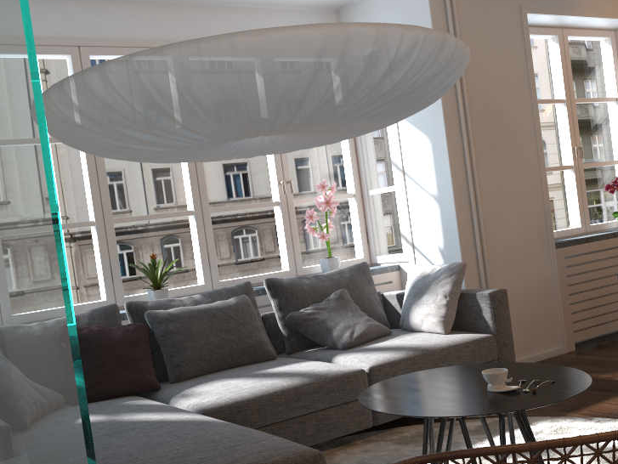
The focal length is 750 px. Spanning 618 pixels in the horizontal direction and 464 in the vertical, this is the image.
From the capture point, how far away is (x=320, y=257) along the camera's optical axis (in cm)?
5409

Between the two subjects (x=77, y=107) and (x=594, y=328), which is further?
(x=594, y=328)

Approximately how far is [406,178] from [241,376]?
2.22 meters

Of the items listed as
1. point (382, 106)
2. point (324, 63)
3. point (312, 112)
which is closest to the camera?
point (324, 63)

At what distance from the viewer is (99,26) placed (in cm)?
477

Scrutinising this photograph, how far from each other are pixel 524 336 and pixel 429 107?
1.73 meters

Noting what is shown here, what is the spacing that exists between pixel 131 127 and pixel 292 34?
573mm

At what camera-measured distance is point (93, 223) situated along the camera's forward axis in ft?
15.3

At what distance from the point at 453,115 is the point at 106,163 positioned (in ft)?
168

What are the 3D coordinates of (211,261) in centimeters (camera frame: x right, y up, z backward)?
(-66, -20, -507)

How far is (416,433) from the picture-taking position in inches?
154

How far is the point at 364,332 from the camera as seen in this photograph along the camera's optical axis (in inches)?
173

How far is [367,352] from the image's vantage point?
13.6ft

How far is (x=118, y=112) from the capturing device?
82.4 inches

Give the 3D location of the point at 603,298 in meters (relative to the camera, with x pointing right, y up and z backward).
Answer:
(2.25, -0.52, -5.87)

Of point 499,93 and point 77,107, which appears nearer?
point 77,107

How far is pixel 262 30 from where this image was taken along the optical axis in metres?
1.91

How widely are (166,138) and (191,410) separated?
1562mm

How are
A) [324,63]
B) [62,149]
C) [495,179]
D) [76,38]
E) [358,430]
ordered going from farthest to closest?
[62,149] → [495,179] → [76,38] → [358,430] → [324,63]

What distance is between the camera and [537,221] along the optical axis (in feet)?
18.1

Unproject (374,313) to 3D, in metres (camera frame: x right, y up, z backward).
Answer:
(0.42, -0.53, -4.88)

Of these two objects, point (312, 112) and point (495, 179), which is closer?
point (312, 112)

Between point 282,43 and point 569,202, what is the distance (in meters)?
26.7
